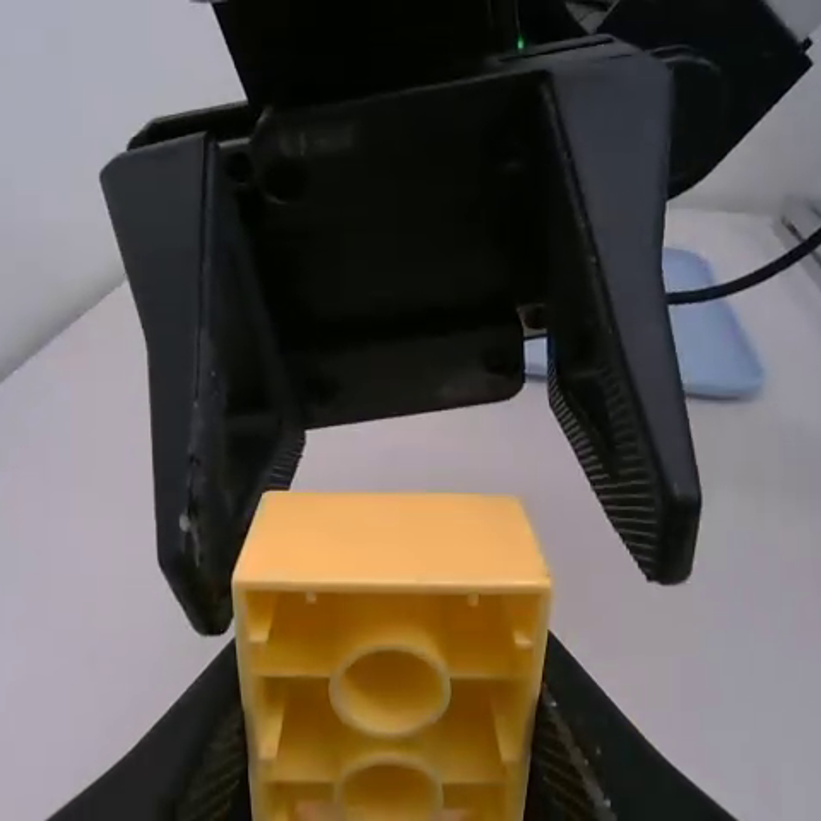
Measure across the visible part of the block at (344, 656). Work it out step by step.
True size ≈ 3.2 cm
Endpoints: (236, 656), (543, 656)
Apparent size = 543 − 236 = 307 px
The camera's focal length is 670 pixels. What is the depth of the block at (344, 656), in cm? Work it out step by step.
Distance = focal length × true size / apparent size = 670 × 3.2 / 307 = 7.0 cm
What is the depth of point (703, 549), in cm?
36.7
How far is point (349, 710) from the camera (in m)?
0.07
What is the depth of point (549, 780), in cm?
6.8
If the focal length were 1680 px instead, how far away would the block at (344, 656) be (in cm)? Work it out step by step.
Distance = focal length × true size / apparent size = 1680 × 3.2 / 307 = 17.5 cm
